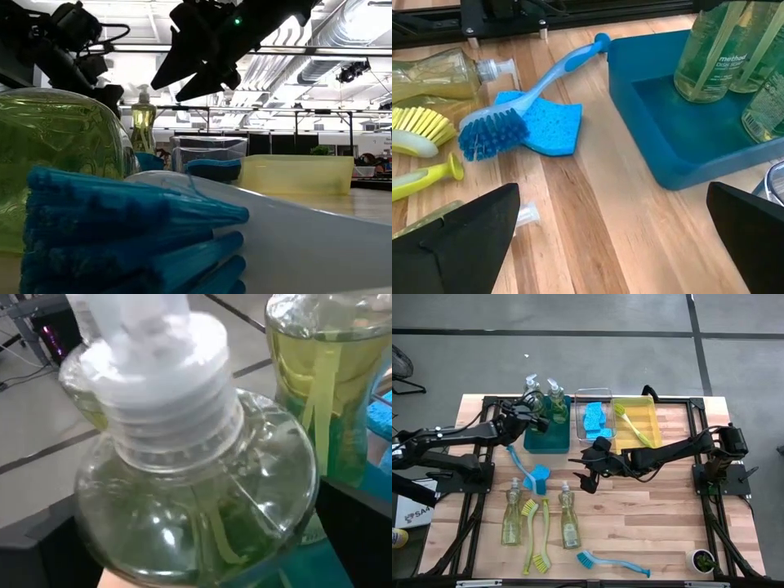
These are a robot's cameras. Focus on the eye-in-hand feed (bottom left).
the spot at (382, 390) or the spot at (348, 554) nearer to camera the spot at (348, 554)
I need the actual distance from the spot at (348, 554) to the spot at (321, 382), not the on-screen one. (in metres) 0.08 metres
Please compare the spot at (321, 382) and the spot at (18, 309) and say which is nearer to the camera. the spot at (321, 382)
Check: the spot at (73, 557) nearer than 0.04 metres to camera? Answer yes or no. no
